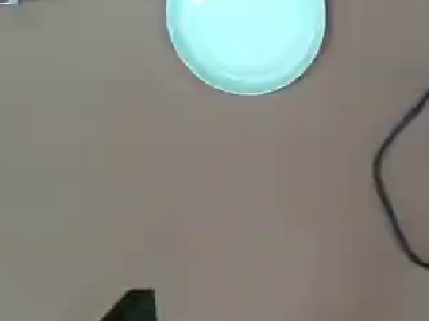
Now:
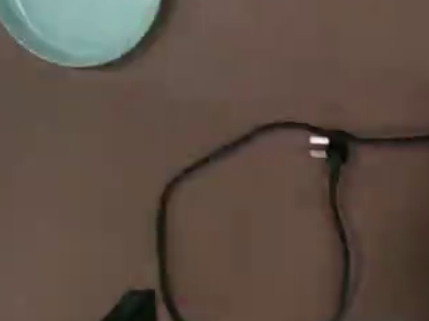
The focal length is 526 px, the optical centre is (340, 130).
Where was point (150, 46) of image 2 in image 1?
[325, 50]
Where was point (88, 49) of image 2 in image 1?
[278, 71]
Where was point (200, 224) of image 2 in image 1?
[413, 178]
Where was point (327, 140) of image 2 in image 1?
out of view
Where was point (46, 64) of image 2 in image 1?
[245, 97]
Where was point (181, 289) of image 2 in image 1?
[414, 236]
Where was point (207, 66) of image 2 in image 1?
[377, 48]
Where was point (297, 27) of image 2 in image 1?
out of view
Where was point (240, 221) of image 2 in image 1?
out of view
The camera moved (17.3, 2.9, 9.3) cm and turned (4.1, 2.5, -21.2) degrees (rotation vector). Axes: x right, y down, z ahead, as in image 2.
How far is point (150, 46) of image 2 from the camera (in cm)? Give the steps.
Same point in image 1: (325, 50)
Lens distortion: small
Corrected for the turn = (325, 50) rotated by (-4.1, -2.5, 21.2) degrees = (326, 83)
Disparity in x = 326 - 150 = 176 px
Pixels from centre = 326 - 340 = -14 px
Depth = (focal length * move right - pixels from centre * move ahead) / disparity = (526 * 17.3 - (-14) * 9.3) / 176 = (9099.8 - (-130.2)) / 176 = 9230 / 176 = 52.4 cm
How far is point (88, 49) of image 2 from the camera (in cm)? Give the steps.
Same point in image 1: (278, 71)
Lens distortion: small
Corrected for the turn = (278, 71) rotated by (-4.1, -2.5, 21.2) degrees = (274, 85)
Disparity in x = 274 - 88 = 186 px
Pixels from centre = 274 - 340 = -66 px
Depth = (focal length * move right - pixels from centre * move ahead) / disparity = (526 * 17.3 - (-66) * 9.3) / 186 = (9099.8 - (-613.8)) / 186 = 9713.6 / 186 = 52.2 cm
